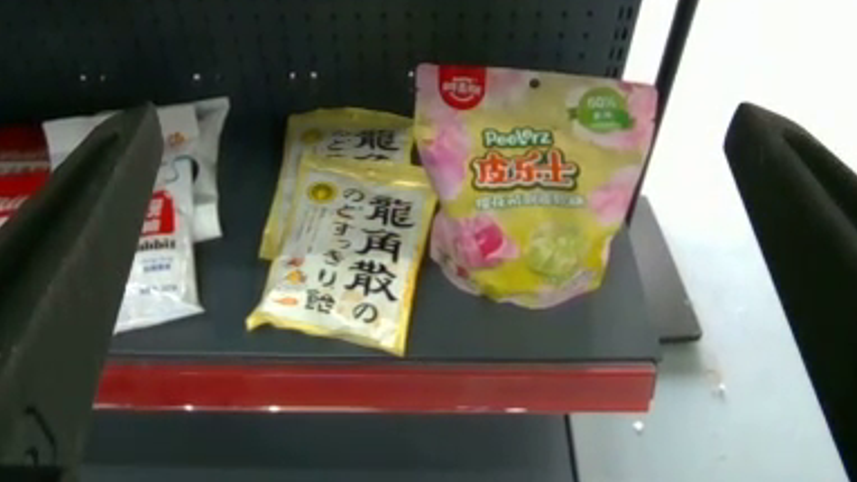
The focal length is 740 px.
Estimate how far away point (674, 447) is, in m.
1.018
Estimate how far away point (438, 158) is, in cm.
56.1
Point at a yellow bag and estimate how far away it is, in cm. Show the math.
Position in the image: (337, 297)
Endpoints: (283, 237), (417, 265)
Size in pixels = √((417 − 283)² + (265 − 237)²) = 137 px
Real size ≈ 11.8 cm
Depth = focal length × real size ÷ size in pixels = 740 × 11.8 ÷ 137 = 63.7 cm
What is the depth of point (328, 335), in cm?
59.3
